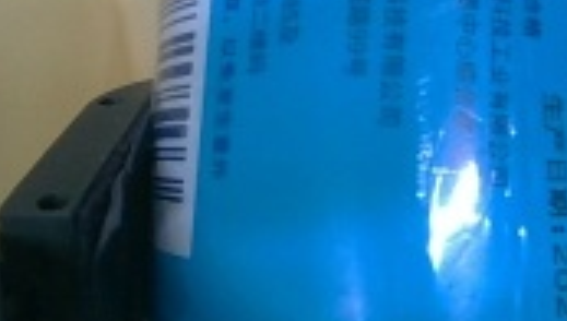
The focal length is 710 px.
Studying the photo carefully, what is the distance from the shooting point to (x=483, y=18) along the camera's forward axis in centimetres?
6.9

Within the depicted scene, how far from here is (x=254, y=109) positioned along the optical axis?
0.07 metres

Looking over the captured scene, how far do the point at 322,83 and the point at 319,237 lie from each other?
0.01m

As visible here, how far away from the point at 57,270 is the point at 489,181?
42mm

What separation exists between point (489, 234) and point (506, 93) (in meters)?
0.01

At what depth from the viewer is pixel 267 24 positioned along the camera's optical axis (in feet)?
0.23

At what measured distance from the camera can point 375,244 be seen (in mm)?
67

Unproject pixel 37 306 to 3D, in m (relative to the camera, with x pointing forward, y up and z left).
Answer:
(0.071, -0.014, 0.024)

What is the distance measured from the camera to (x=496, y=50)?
69 millimetres

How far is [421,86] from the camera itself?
0.223 ft

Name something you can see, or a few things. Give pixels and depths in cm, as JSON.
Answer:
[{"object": "blue can", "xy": [388, 83], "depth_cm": 6.8}]

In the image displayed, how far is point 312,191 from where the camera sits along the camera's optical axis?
2.71 inches

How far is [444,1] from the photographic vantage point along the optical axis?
0.07m

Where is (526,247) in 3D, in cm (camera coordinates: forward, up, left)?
(6.8, -0.8, -2.3)
